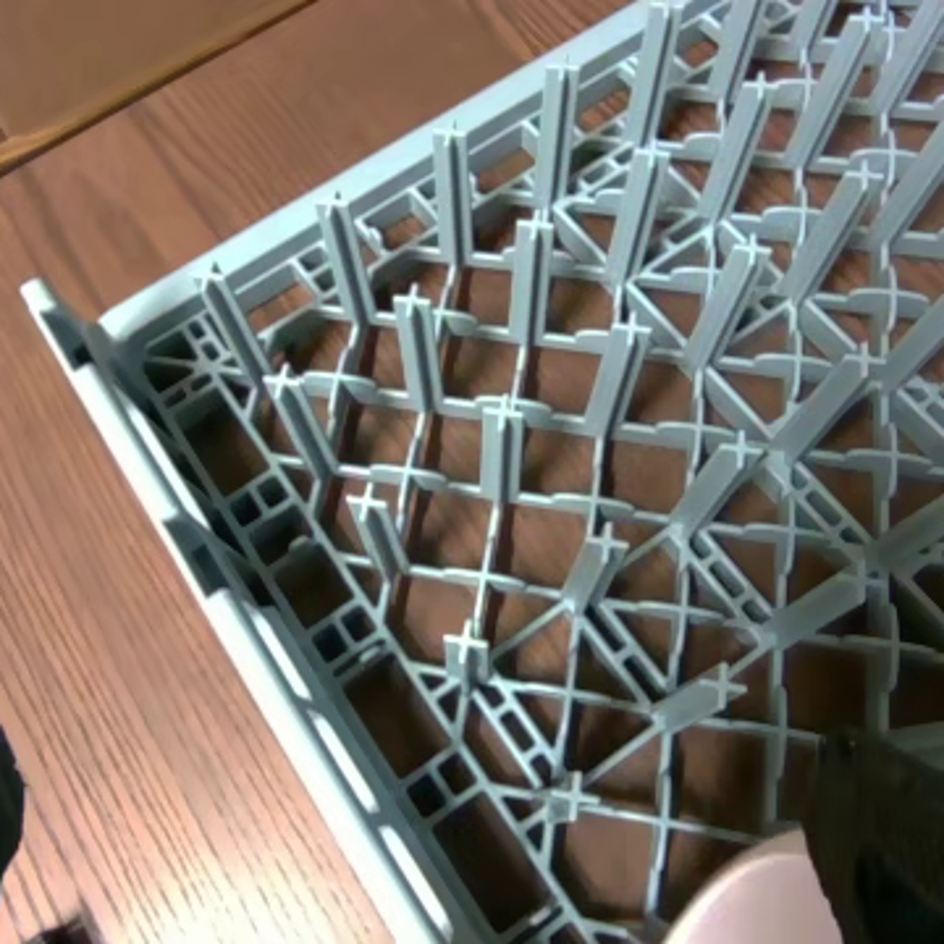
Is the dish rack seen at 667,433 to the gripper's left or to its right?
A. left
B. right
B
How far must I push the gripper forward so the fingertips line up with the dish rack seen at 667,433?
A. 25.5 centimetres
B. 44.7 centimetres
A
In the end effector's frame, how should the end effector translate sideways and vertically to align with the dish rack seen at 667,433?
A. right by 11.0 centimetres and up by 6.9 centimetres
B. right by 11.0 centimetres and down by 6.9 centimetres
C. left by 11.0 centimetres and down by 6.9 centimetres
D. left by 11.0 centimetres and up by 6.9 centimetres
B
